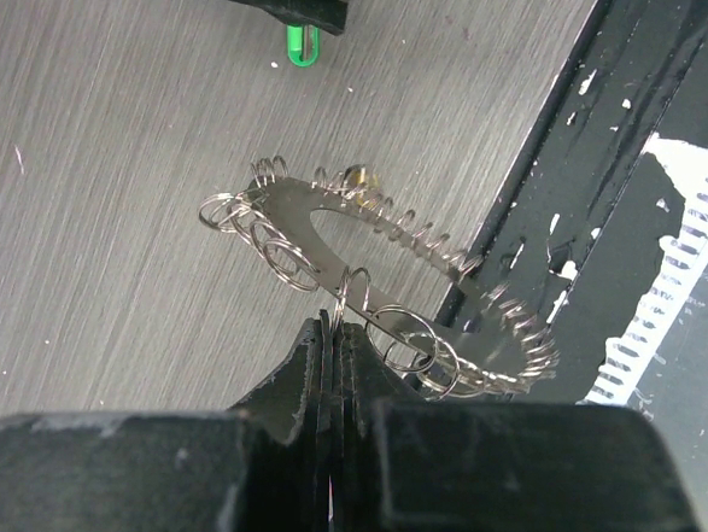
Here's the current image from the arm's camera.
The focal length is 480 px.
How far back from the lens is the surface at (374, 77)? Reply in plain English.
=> That's 13.4 in.
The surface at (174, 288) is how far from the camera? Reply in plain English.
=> Roughly 14.9 in from the viewpoint.
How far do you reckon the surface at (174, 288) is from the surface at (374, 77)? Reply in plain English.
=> It comes to 8.8 in.
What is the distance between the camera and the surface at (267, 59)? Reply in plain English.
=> The camera is 13.9 in from the surface at (267, 59).
